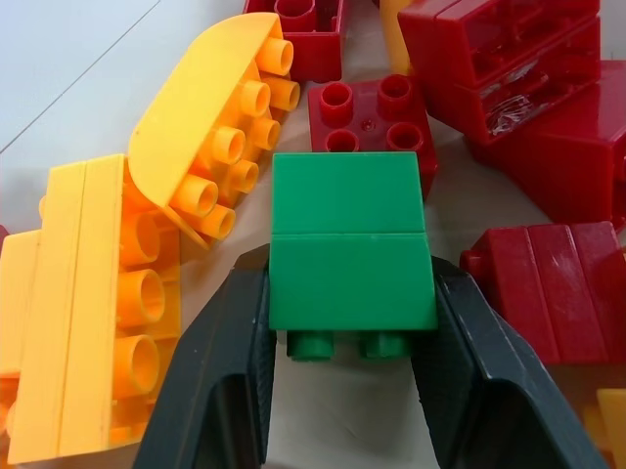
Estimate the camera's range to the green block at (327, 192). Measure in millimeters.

~86 millimeters

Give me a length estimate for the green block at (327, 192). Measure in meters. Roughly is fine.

~0.03 meters

